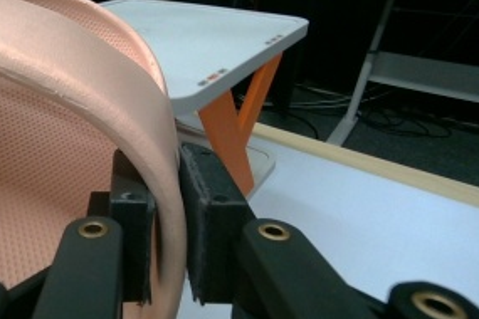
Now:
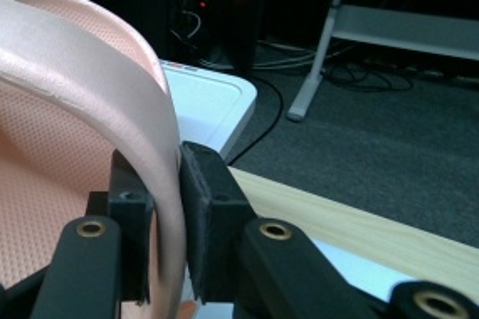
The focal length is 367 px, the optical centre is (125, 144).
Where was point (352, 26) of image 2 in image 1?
[389, 71]
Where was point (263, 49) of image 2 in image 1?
[300, 91]
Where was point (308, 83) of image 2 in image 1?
[344, 122]
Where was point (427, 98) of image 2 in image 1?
[466, 146]
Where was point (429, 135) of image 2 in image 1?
[467, 179]
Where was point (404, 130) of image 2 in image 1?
[440, 172]
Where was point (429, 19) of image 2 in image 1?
[466, 68]
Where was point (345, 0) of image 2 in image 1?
[382, 47]
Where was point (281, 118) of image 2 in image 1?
hidden
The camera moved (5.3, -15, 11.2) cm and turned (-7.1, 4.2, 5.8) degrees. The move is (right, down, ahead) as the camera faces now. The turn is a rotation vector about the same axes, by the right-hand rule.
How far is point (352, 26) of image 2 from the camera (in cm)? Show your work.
In image 1: (389, 71)
Lens distortion: small
Corrected for the turn = (389, 71) rotated by (7.1, -4.2, -5.8) degrees = (348, 2)
Disparity in y = 2 - 26 = -24 px
Pixels from centre = 2 - 144 = -142 px
Depth = (focal length * move down - pixels from centre * move ahead) / disparity = (367 * (-15) - (-142) * 11.2) / (-24) = (-5505 - (-1590.4)) / (-24) = -3914.6 / (-24) = 163.1 cm
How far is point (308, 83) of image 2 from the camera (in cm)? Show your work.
In image 1: (344, 122)
Lens distortion: small
Corrected for the turn = (344, 122) rotated by (7.1, -4.2, -5.8) degrees = (307, 57)
Disparity in y = 57 - 83 = -26 px
Pixels from centre = 57 - 144 = -87 px
Depth = (focal length * move down - pixels from centre * move ahead) / disparity = (367 * (-15) - (-87) * 11.2) / (-26) = (-5505 - (-974.4)) / (-26) = -4530.6 / (-26) = 174.3 cm
